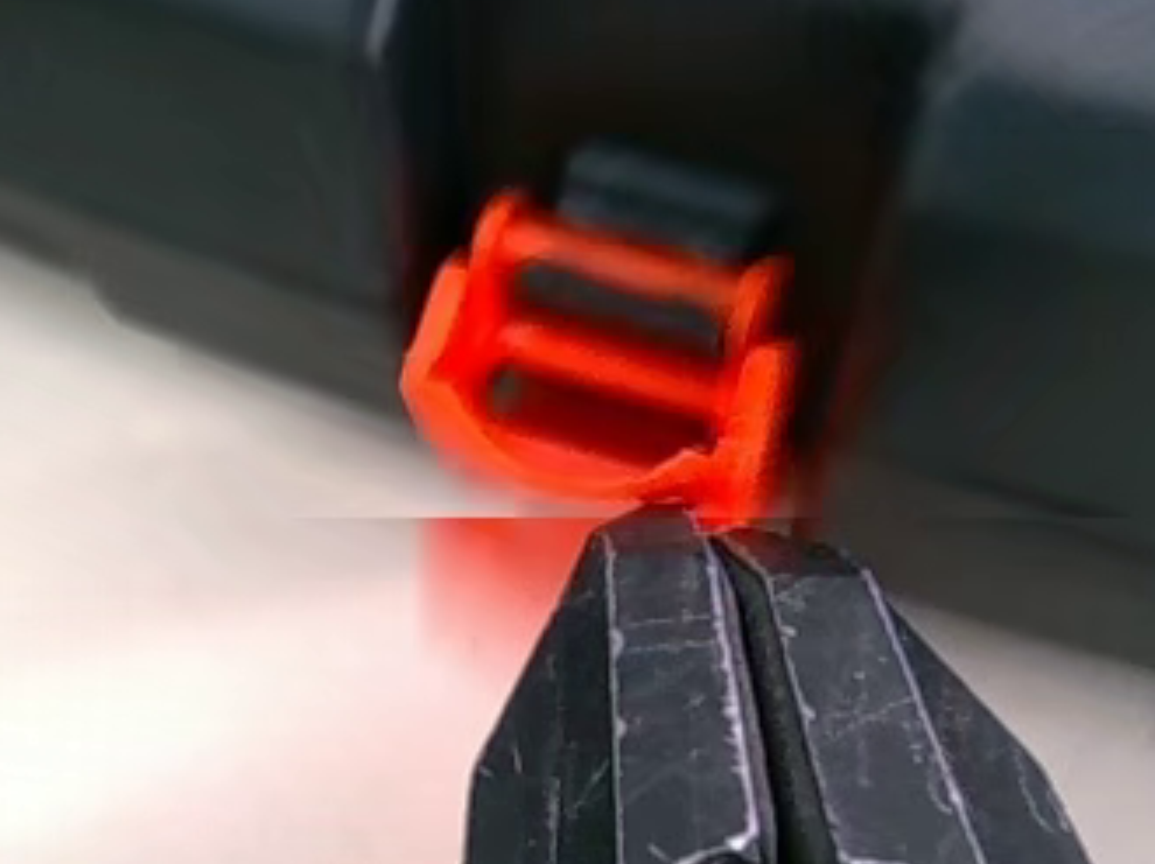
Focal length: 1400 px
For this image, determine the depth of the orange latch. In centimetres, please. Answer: 11.4 centimetres
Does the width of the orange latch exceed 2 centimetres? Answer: yes
